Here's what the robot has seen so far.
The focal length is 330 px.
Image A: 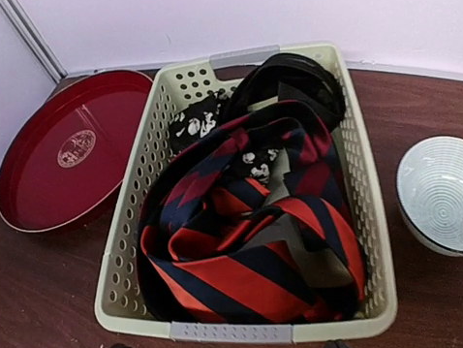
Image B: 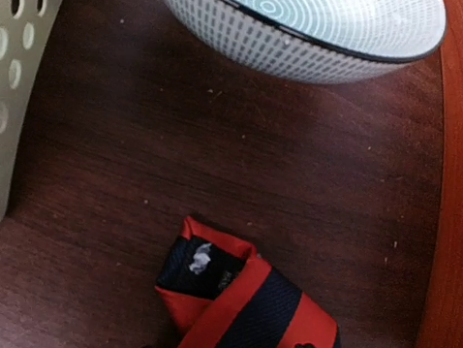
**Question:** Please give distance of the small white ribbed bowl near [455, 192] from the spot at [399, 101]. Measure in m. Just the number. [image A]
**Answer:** 0.153

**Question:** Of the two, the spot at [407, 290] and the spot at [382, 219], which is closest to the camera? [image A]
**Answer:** spot at [382, 219]

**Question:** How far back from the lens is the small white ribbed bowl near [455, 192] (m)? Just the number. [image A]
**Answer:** 0.257

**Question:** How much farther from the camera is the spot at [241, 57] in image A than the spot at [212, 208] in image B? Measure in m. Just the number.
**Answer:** 0.241

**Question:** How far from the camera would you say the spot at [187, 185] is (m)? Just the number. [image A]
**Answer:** 0.272

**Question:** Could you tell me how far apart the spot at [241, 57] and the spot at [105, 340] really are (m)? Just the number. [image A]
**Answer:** 0.332

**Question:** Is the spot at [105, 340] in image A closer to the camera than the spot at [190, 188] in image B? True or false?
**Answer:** False.

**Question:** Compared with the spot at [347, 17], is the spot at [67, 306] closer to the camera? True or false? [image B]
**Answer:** True.

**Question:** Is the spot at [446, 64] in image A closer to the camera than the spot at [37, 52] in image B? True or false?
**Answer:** False.

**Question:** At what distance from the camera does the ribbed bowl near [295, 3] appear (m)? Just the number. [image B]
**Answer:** 0.126

